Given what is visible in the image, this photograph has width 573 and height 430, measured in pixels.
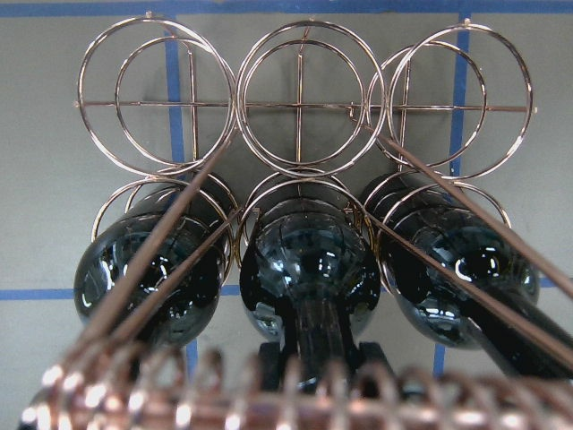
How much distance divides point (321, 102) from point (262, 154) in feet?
0.214

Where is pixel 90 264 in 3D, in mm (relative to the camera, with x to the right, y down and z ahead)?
(-95, 24, 201)

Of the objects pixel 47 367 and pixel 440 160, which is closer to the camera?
pixel 440 160

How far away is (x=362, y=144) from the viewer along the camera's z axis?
0.354 metres

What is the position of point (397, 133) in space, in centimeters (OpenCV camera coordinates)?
(9.2, -7.0, 35.3)

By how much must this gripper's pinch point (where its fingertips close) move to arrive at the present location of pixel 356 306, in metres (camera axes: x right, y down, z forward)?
(0.020, -0.015, 0.033)

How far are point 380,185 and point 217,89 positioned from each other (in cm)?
15.4

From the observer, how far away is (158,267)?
0.195m

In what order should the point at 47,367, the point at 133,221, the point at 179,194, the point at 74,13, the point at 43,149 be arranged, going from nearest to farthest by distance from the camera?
the point at 133,221 < the point at 179,194 < the point at 74,13 < the point at 43,149 < the point at 47,367

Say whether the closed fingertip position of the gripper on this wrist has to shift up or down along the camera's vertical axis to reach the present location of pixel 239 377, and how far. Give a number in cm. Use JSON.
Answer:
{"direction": "down", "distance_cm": 9.9}

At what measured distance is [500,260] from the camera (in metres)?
0.192

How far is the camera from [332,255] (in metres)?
0.187

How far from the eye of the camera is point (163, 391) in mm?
113

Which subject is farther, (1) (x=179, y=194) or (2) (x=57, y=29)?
(2) (x=57, y=29)

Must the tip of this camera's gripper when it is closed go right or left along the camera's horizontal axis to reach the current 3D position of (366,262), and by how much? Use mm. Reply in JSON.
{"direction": "right", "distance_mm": 25}

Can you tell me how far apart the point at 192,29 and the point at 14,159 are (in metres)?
0.184

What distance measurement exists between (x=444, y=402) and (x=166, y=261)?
0.135 meters

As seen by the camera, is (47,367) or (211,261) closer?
(211,261)

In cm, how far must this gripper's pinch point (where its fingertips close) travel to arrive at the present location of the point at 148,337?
7.4

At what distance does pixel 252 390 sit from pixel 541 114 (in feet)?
1.156

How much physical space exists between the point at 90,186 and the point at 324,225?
0.800 feet

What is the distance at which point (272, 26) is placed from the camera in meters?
0.330

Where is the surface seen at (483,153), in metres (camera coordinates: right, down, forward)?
(0.168, -0.053, 0.359)

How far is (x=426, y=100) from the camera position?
0.347 metres

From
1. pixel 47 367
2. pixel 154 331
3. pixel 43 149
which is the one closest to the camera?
pixel 154 331

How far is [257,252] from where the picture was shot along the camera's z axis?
207 mm

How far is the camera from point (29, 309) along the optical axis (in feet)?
1.247
